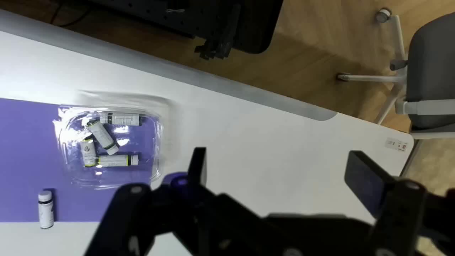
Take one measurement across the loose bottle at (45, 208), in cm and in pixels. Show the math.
Actual size ≈ 8.4 cm
Opposite edges: (45, 189), (46, 228)
Size in the image = sqrt((46 - 45)^2 + (228 - 189)^2) = 39 px
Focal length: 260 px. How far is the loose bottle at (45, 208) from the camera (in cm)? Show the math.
Depth = focal length * actual size / size in the image = 260 * 8.4 / 39 = 56.0 cm
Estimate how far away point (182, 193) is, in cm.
10.7
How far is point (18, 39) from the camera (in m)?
0.457
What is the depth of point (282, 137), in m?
0.678
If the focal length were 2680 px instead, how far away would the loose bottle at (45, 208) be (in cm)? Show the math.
Depth = focal length * actual size / size in the image = 2680 * 8.4 / 39 = 577.2 cm
